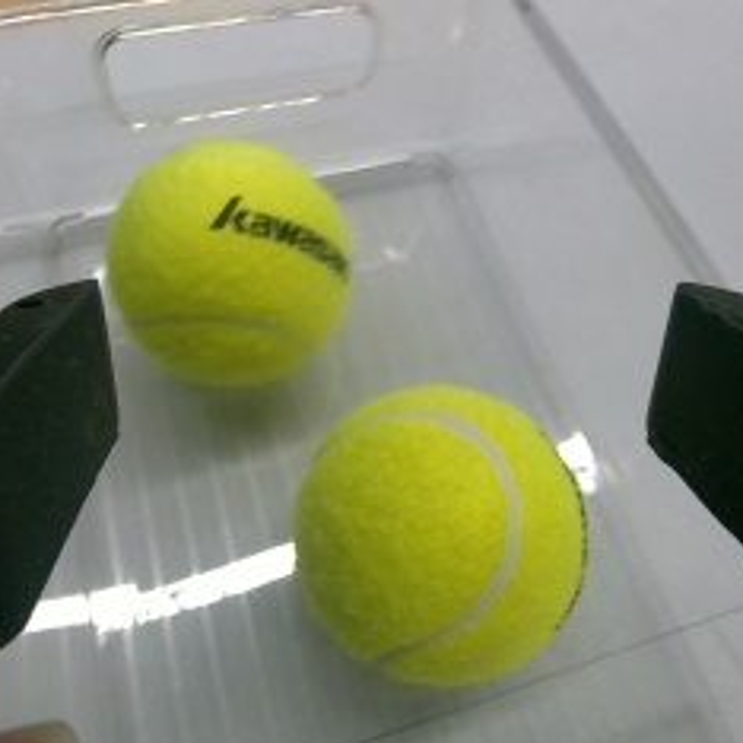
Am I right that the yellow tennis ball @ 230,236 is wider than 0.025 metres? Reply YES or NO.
YES.
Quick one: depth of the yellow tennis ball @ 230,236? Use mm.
Its depth is about 162 millimetres.
